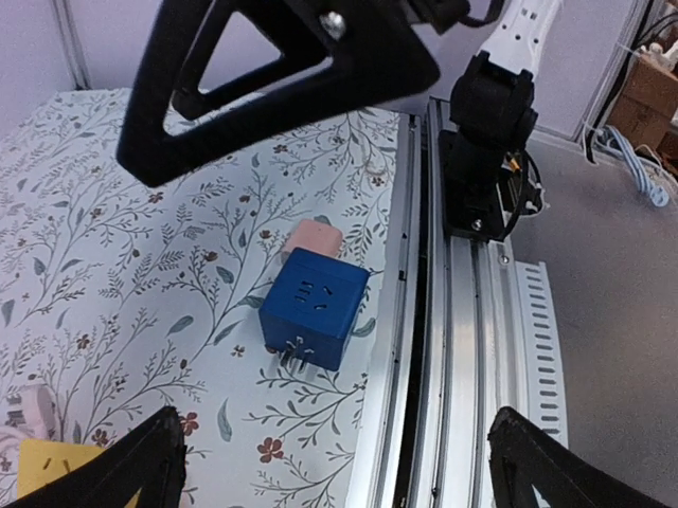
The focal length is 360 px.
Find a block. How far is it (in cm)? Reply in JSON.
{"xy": [309, 309], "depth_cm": 22.8}
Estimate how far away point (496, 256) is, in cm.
34.4
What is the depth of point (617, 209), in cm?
42.3
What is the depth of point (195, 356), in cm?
25.9
